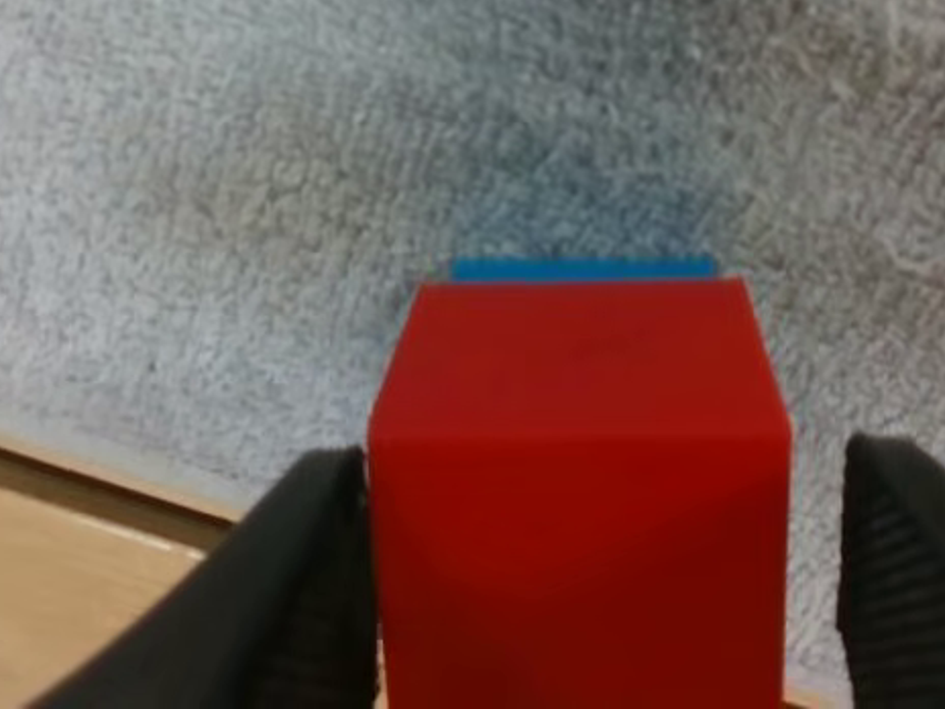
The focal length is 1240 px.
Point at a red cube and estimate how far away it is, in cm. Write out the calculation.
Pixel: (581, 443)
Opposite edges: (371, 494), (787, 494)
Size in pixels = 787 - 371 = 416 px
True size ~ 4.3 cm
Distance from the camera = focal length * true size / size in pixels = 1240 * 4.3 / 416 = 12.8 cm
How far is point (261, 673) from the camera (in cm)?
8.7
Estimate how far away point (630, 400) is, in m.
0.133
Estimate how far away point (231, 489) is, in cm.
21.2
